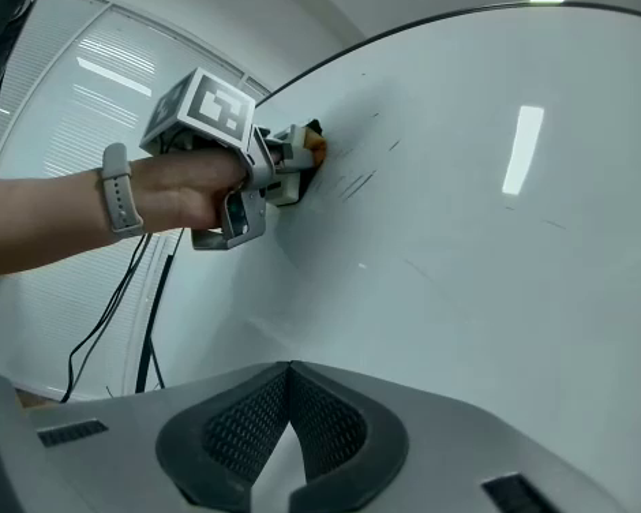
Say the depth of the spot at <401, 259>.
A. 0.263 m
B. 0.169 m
B
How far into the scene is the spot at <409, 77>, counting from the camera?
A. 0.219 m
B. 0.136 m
A
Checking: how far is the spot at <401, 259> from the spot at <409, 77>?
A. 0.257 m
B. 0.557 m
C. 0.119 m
A
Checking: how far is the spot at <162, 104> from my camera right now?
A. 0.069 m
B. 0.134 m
B
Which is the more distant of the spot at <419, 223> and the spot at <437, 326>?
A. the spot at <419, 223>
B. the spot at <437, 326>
A
